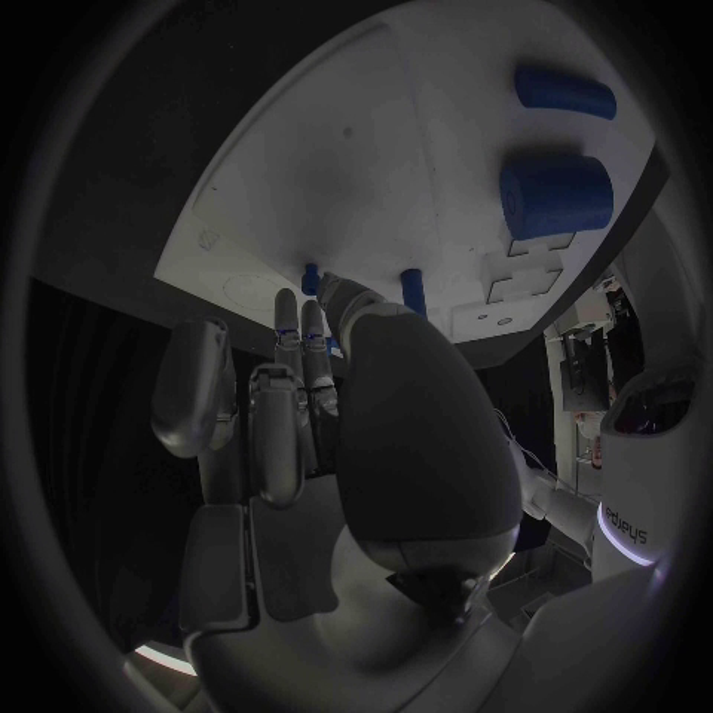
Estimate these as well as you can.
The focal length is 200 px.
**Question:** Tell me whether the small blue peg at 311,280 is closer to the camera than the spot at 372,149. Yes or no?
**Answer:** no

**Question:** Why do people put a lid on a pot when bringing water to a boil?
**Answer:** A lid traps heat so the water boils faster.

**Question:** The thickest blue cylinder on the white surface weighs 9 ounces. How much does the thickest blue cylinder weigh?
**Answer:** 9 ounces

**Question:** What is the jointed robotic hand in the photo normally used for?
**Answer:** It is normally used for grasping and handling objects.

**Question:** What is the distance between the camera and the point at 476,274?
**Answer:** The point at 476,274 has a depth from the camera of 160 mm.

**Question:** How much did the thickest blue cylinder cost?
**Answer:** I can't tell its price from the photo.

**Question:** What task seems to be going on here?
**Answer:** You seem to be reaching for or handling a small blue cylinder on a white surface.

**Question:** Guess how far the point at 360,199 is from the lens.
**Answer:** Seen from the camera, the point at 360,199 lies at a depth of 86 mm.

